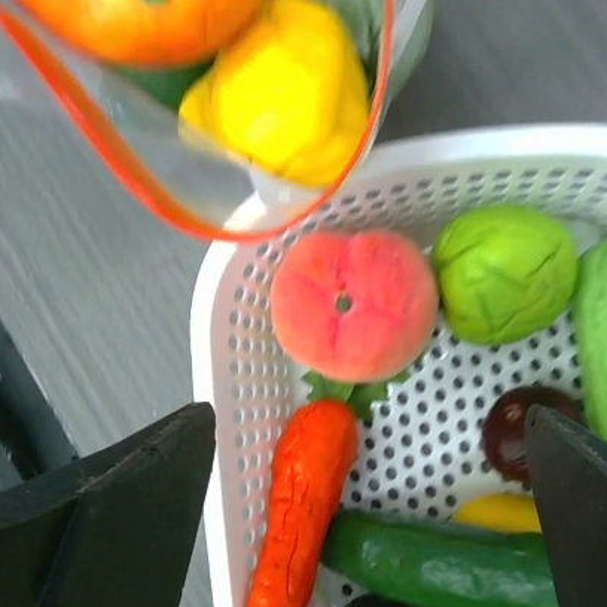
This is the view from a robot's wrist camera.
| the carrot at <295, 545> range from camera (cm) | 26.8 |
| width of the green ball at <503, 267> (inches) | 2.5 |
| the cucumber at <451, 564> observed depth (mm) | 251 |
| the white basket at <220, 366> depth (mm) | 260 |
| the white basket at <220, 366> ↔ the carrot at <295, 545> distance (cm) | 8.9 |
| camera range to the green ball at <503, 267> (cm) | 25.3 |
